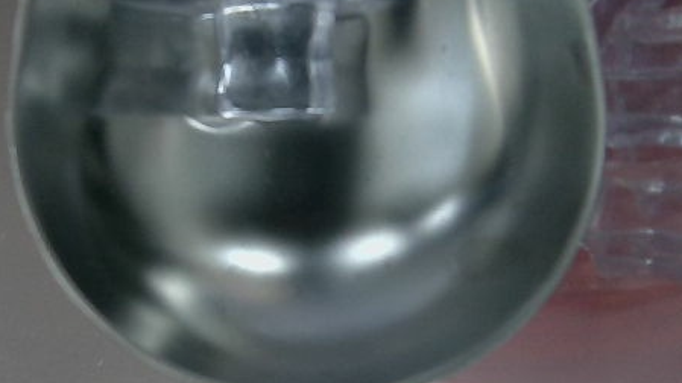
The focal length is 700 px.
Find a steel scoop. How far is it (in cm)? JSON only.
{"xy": [315, 260], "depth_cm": 13.0}
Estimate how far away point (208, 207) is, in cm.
13.1
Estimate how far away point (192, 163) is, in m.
0.132
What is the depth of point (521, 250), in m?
0.126
